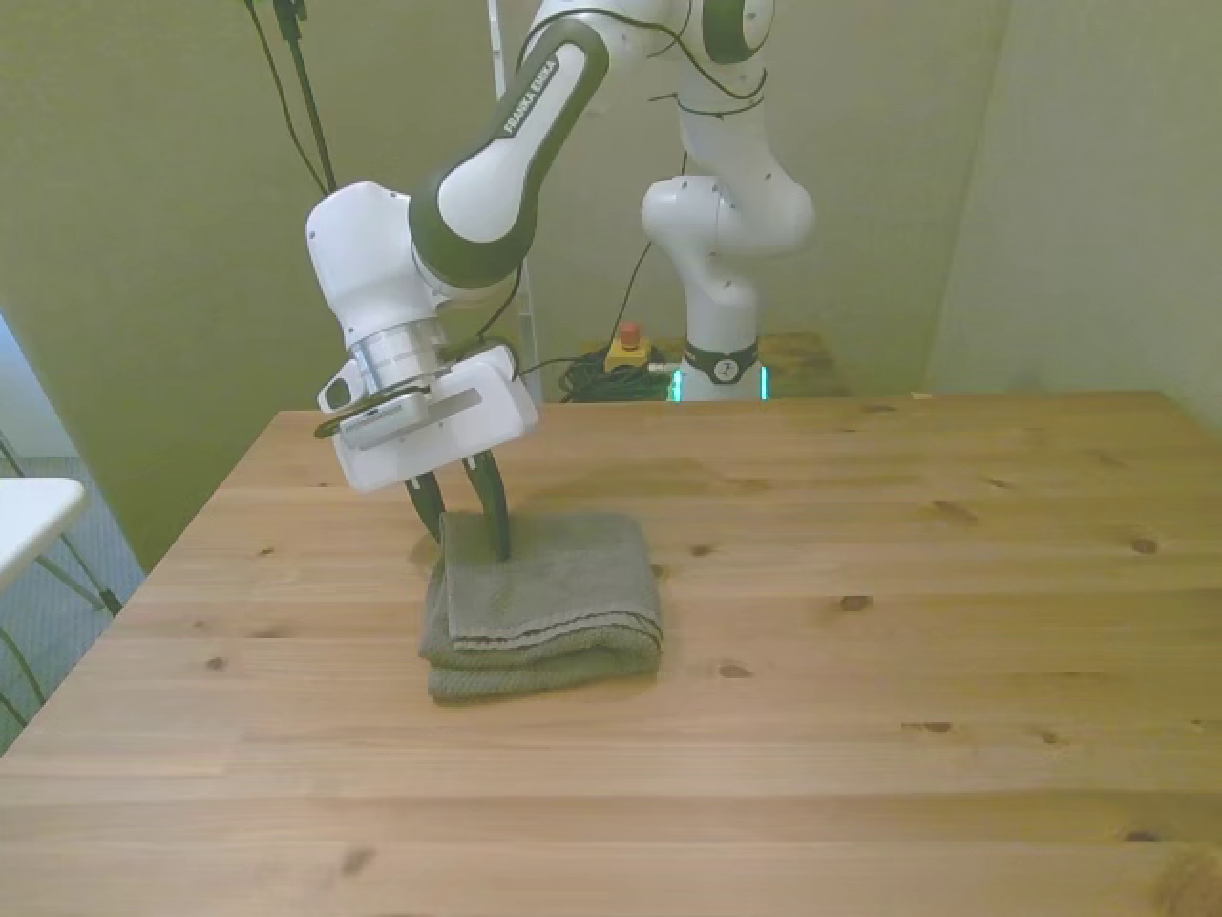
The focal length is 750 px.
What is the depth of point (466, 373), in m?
0.64
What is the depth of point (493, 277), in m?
0.60
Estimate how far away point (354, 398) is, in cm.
66.6
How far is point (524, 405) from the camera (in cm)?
64.7
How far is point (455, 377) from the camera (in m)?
0.64
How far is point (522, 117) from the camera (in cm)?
60.0
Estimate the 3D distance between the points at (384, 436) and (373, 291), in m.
0.13
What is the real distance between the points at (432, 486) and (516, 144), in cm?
31.2
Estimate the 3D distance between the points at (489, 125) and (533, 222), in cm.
8.3
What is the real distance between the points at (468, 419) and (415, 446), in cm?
6.3
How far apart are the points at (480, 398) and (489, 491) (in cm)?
8.6
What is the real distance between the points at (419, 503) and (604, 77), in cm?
41.6
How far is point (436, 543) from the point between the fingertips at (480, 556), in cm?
4.3
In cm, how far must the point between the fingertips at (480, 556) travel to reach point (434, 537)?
4.6
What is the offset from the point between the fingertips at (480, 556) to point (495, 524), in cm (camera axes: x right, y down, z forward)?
1.8, -3.3, -2.7
